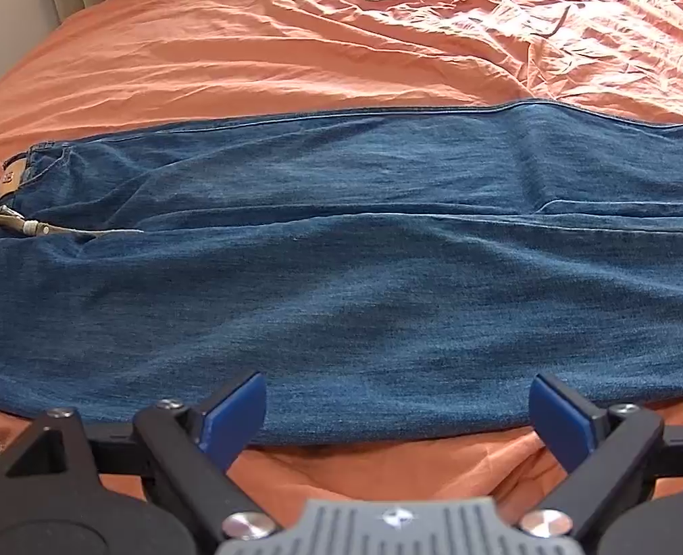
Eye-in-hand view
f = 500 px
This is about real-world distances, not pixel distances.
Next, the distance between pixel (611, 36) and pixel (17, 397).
93.8cm
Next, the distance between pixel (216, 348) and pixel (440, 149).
32.0cm
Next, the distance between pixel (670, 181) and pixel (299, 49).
55.4cm
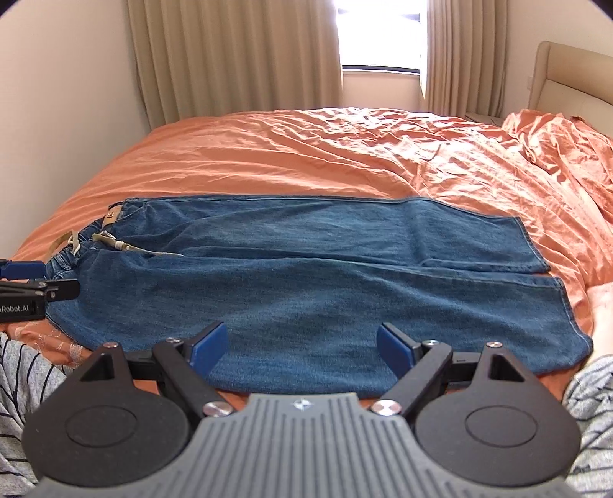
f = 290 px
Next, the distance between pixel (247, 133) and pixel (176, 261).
69.7cm
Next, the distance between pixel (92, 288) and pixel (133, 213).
21.2cm
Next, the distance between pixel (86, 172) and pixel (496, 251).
177.5cm
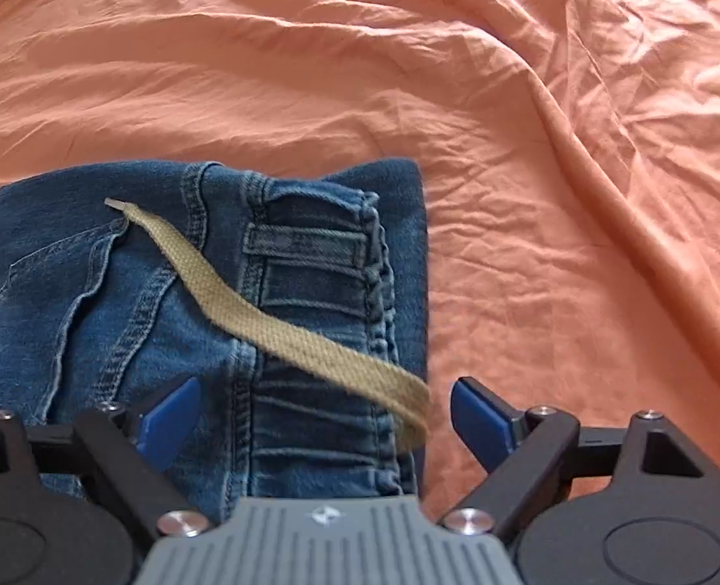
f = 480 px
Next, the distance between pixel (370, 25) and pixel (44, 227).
28.0cm
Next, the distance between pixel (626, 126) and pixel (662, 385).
16.3cm
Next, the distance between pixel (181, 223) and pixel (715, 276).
26.8cm
